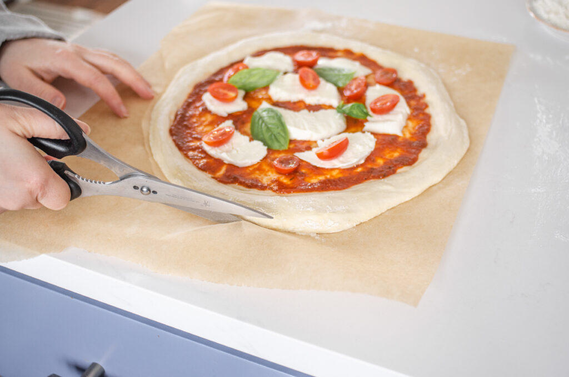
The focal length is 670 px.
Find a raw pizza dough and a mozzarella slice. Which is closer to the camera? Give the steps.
Raw pizza dough: pixel (317, 203), depth ≈ 57.2 cm
Mozzarella slice: pixel (311, 122), depth ≈ 65.7 cm
Compare the depths: 57.2 < 65.7
Answer: raw pizza dough
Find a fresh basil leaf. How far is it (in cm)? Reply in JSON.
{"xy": [253, 78], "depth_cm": 70.9}
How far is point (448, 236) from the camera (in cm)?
54.5
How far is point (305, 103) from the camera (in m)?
0.695
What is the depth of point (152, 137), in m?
0.661
